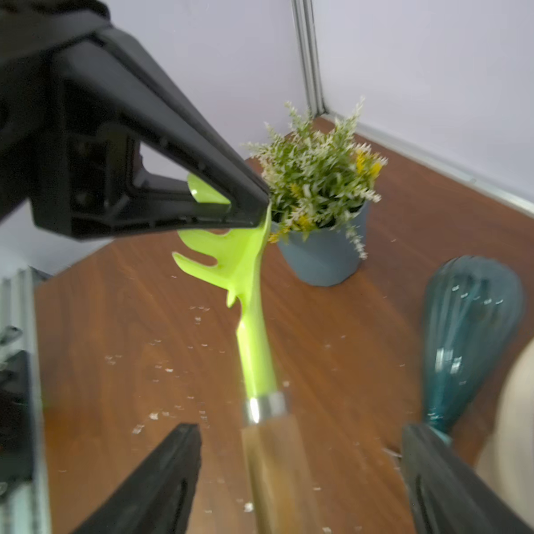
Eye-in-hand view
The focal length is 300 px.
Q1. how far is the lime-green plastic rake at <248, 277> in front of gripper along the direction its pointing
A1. 2.7 inches

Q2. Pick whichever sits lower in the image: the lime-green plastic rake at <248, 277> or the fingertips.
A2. The fingertips

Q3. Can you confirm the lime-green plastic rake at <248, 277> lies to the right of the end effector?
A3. No

